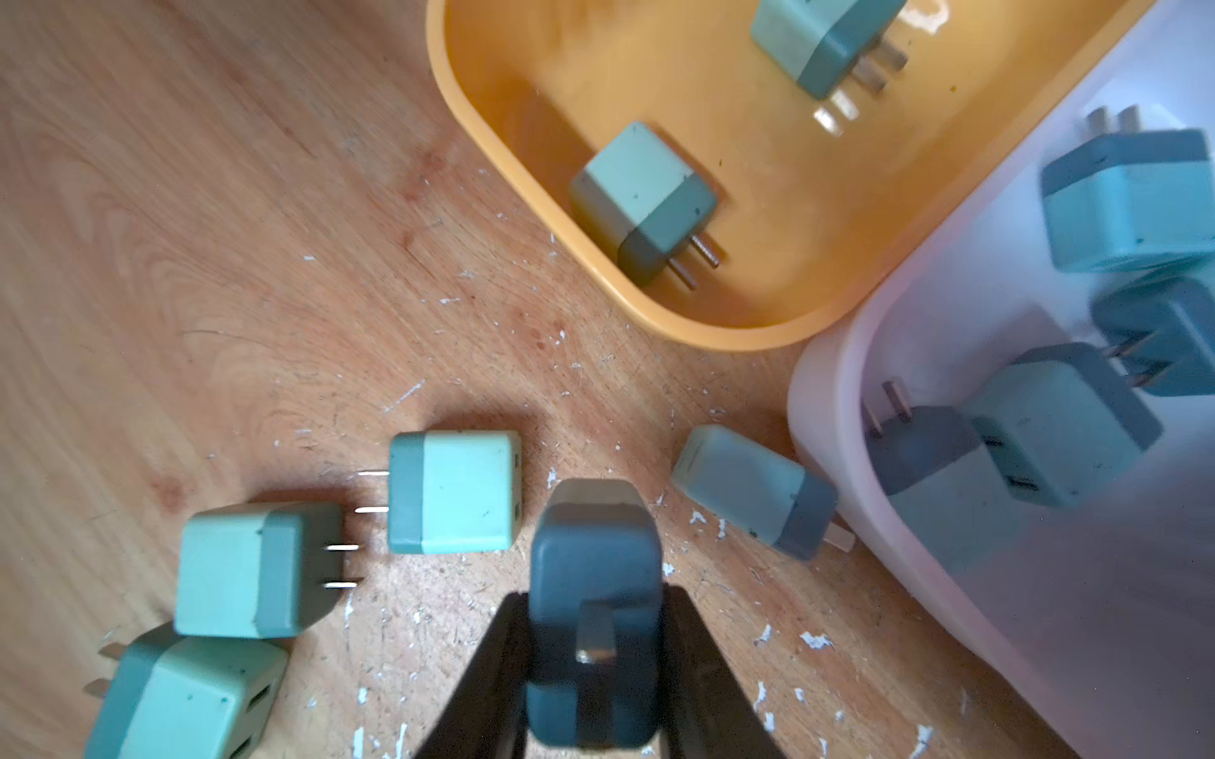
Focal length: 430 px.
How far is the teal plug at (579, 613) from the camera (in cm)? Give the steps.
Real span ≈ 2.4 cm
Endpoints: (528, 612), (661, 616)
Span in pixels = sqrt((661 - 528)^2 + (616 - 612)^2) = 133 px
Distance = focal length * real span / span in pixels = 430 * 2.4 / 133 = 7.8 cm
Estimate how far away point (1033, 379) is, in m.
0.156
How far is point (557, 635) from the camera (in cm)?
7.6
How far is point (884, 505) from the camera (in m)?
0.114
